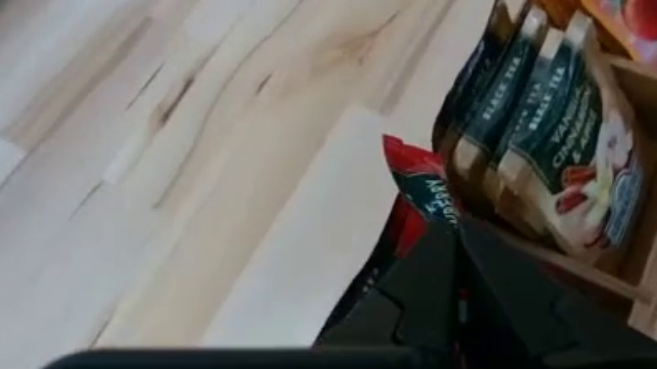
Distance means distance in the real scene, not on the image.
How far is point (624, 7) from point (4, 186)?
0.931 feet

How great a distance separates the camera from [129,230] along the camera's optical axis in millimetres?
252

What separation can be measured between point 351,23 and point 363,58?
0.02 meters

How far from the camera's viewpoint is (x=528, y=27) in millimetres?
165

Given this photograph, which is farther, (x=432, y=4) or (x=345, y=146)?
(x=432, y=4)

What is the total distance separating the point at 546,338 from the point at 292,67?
226 millimetres

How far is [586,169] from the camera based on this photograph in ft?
0.51

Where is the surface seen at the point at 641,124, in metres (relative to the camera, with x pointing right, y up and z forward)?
(0.115, 0.022, 0.182)

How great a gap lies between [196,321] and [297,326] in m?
0.04

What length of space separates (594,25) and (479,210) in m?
0.08

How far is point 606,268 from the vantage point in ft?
0.54

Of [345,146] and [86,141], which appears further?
[86,141]

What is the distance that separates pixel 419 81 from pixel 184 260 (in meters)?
0.13

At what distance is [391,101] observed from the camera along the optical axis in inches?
9.75

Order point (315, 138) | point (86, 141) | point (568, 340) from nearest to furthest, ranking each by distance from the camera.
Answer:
point (568, 340), point (315, 138), point (86, 141)

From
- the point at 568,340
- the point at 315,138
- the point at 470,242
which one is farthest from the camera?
the point at 315,138

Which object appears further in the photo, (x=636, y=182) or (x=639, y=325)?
(x=636, y=182)

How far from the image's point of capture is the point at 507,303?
0.07 meters

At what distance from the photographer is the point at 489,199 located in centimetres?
15.2

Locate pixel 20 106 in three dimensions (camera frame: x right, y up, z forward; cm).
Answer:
(-15.5, 4.0, 29.5)

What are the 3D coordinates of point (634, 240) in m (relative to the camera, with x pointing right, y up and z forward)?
(0.102, -0.019, 0.167)

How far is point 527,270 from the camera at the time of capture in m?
0.08

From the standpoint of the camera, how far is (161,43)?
0.960 feet
